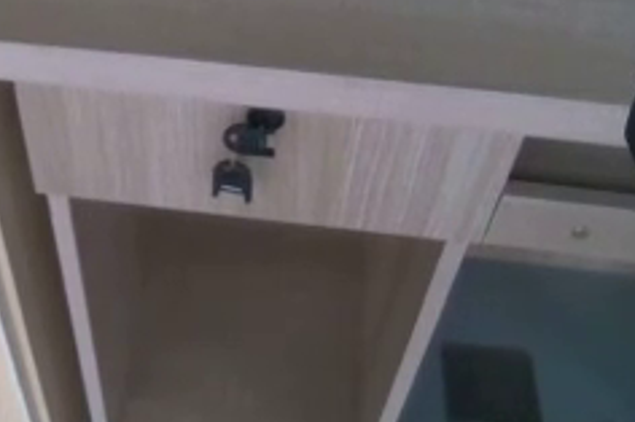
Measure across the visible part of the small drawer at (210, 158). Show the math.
Physical span ≈ 26.3 cm
Edge pixels: (28, 139), (496, 189)
Span in pixels = sqrt((496 - 28)^2 + (189 - 139)^2) = 471 px
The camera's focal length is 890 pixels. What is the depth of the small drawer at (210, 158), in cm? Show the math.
Depth = focal length * physical span / span in pixels = 890 * 26.3 / 471 = 49.7 cm
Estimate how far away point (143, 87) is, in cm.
44.4
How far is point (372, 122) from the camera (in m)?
0.461
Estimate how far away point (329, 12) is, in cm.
45.8
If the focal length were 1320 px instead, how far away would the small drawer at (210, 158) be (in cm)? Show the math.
Depth = focal length * physical span / span in pixels = 1320 * 26.3 / 471 = 73.7 cm
